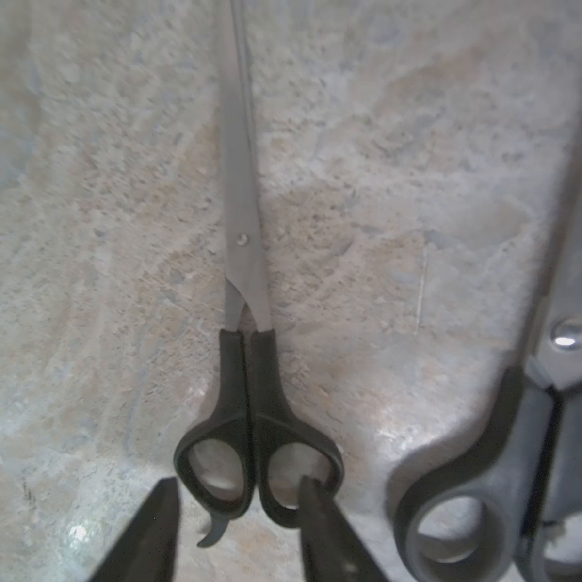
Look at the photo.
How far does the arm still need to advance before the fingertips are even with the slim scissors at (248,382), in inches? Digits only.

0.6

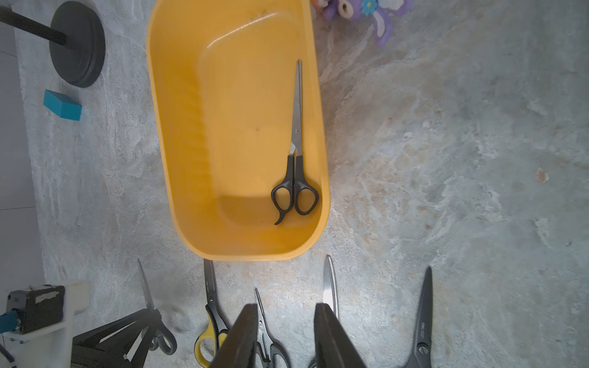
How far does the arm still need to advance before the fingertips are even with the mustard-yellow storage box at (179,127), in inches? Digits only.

6.9

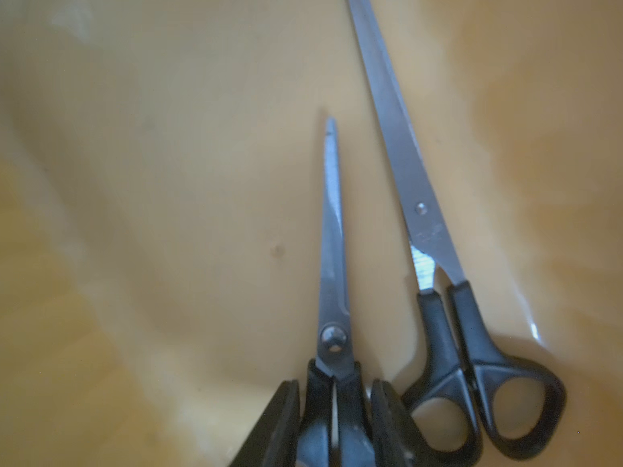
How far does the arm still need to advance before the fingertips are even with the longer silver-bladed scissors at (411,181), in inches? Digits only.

0.6

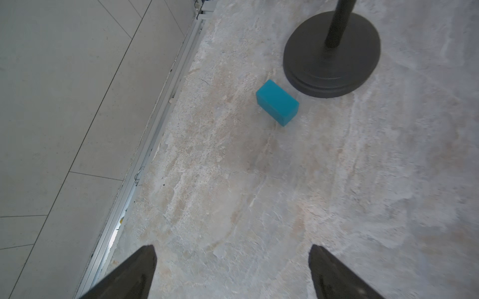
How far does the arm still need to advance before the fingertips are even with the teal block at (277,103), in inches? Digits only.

5.7

